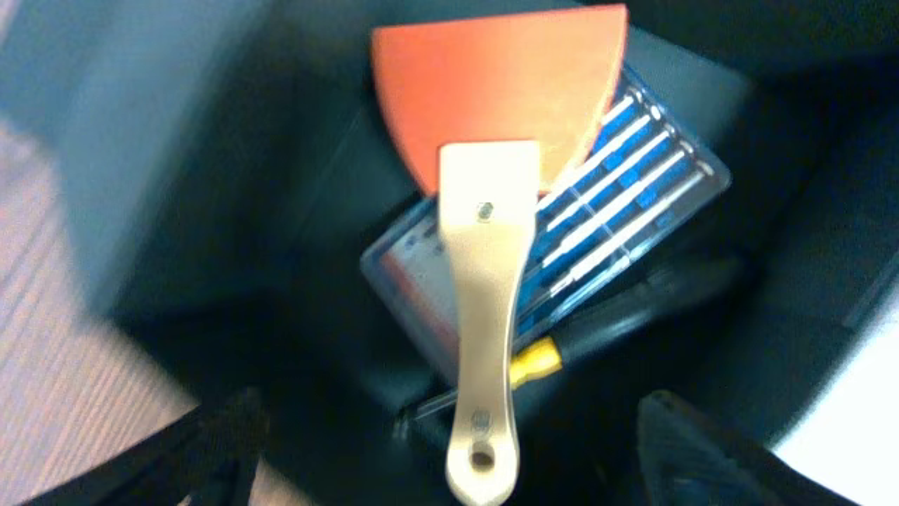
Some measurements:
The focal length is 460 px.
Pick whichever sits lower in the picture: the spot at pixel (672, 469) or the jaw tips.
the spot at pixel (672, 469)
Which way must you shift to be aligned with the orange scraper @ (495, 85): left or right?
right
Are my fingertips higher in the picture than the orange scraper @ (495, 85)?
no
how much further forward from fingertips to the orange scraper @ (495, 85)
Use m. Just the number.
0.112
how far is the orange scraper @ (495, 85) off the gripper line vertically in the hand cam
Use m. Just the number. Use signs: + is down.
-0.054
